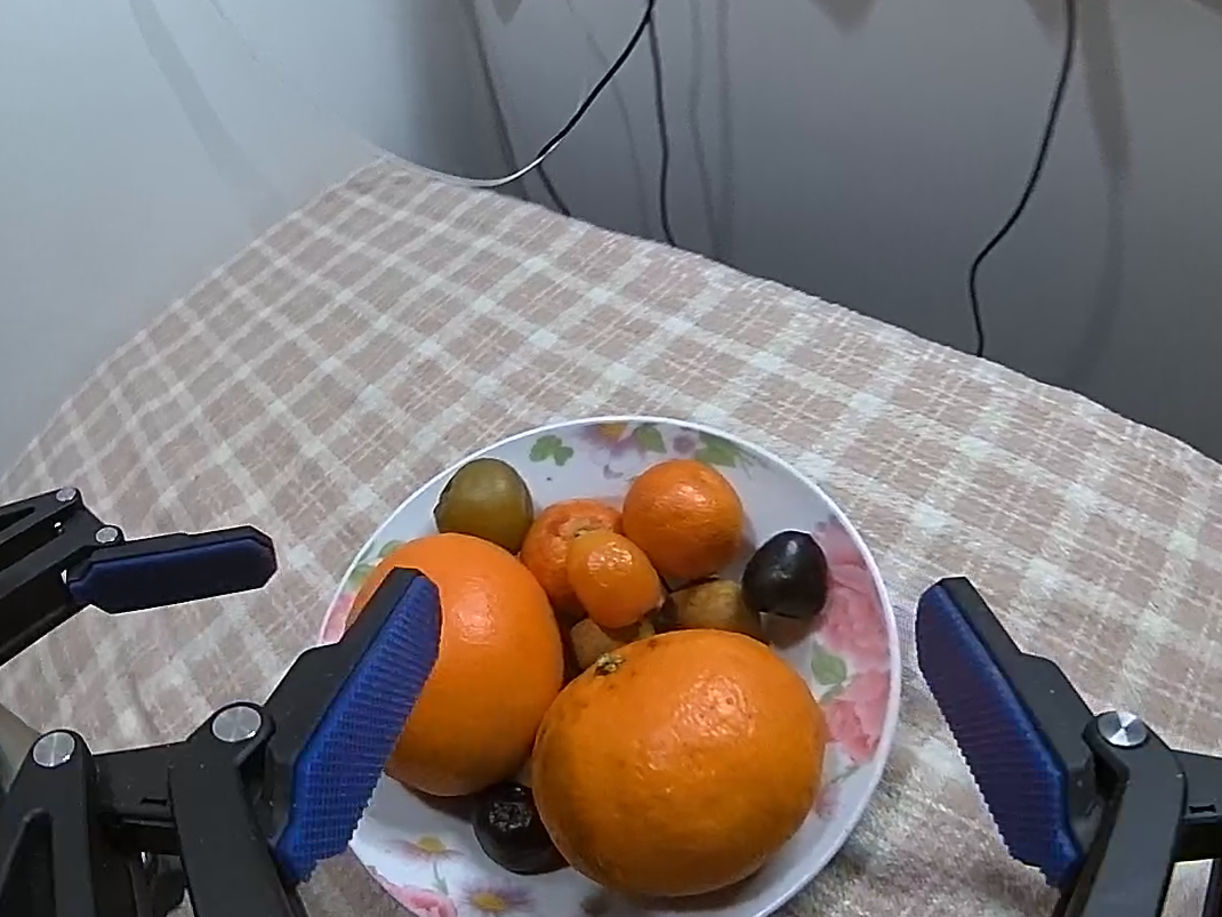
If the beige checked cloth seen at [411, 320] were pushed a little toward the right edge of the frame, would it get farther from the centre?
no
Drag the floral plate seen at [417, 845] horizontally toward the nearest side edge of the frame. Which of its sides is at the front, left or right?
left
